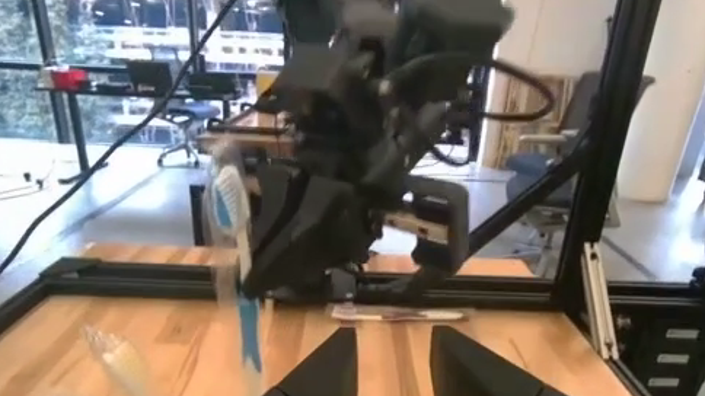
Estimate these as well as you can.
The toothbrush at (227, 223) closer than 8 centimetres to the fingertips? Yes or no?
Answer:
no
